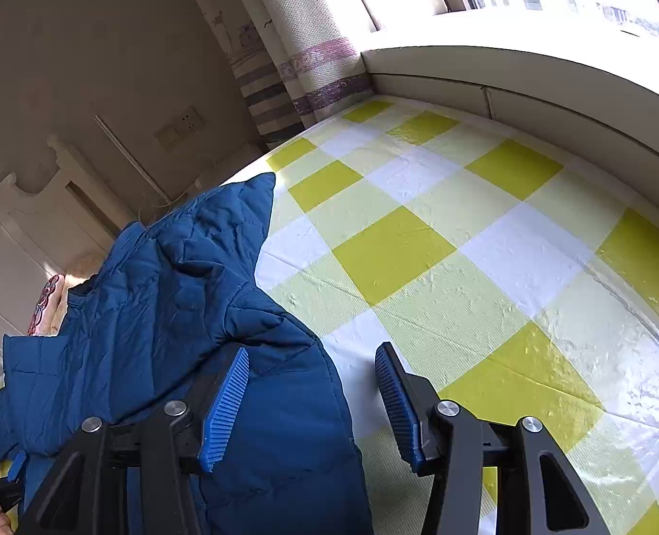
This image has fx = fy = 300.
**Question:** Give me the depth of pixel x=112, y=167. I need it in centimetres.
**Answer:** 81.4 centimeters

**Question:** What's the distance to pixel x=392, y=496 from the camera position, in centimetres?
**Answer:** 8.3 centimeters

**Question:** Check: pixel x=404, y=115 nearer than 10 centimeters to camera? Write 1 for yes and 0 for no.
**Answer:** 0

